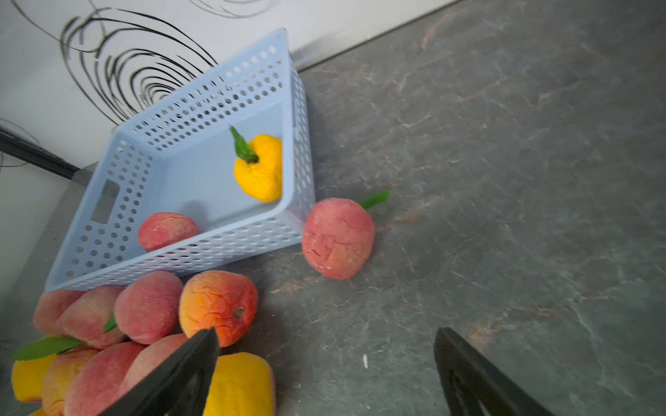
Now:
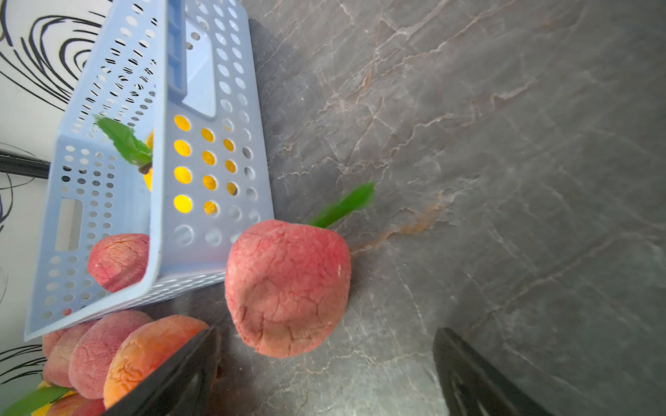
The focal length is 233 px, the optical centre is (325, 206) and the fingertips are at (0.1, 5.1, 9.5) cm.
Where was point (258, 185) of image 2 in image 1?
[311, 187]
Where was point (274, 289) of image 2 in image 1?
[345, 224]
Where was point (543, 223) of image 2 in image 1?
[468, 216]
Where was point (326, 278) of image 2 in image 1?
[368, 226]
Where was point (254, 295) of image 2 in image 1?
[332, 227]
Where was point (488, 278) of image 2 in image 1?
[444, 240]
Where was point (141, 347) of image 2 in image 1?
[217, 276]
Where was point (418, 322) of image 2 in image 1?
[408, 265]
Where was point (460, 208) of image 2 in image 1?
[432, 209]
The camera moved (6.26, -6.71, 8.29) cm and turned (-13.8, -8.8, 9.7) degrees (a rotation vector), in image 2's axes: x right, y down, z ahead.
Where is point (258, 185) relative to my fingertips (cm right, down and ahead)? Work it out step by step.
In image 1: (311, 187)
Lens distortion: small
Corrected for the turn = (311, 187) rotated by (13.8, 8.8, -9.7) degrees = (339, 128)
Disparity in x = 339 − 258 = 81 px
Pixels from centre = 339 − 325 = 14 px
Depth = (focal length × move right − pixels from centre × move ahead) / disparity = (233 × 6.26 − 14 × 8.29) / 81 = (1458.58 − 116.06) / 81 = 1342.52 / 81 = 16.6 cm
Right of the camera = (x − centre x) × depth / focal length = (258 − 325) × 16.6 / 233 = -4.8 cm
Down from the camera = (y − centre y) × depth / focal length = (185 − 206) × 16.6 / 233 = -1.5 cm
From the fingertips = (right, down, depth) − fingertips = (-4.8, -1.5, 16.6) − (0.1, 5.1, 9.5) = (-4.9, -6.6, 7.1) cm
Between the fingers? no
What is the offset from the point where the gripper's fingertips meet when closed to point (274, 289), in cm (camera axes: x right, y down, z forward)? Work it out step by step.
In image 1: (345, 224)
Lens distortion: small
Corrected for the turn = (345, 224) rotated by (13.8, 8.8, -9.7) degrees = (380, 160)
Disparity in y = 160 − 289 = -129 px
Pixels from centre = 160 − 206 = -46 px
Depth = (focal length × move down − pixels from centre × move ahead) / disparity = (233 × (-6.71) − (-46) × 8.29) / (-129) = (-1563.43 − (-381.34)) / (-129) = -1182.09 / (-129) = 9.2 cm
Right of the camera ≈ -2.0 cm
Down from the camera ≈ 3.0 cm
From the fingertips = (right, down, depth) − fingertips = (-2.0, 3.0, 9.2) − (0.1, 5.1, 9.5) = (-2.1, -2.1, -0.3) cm
Between the fingers? no
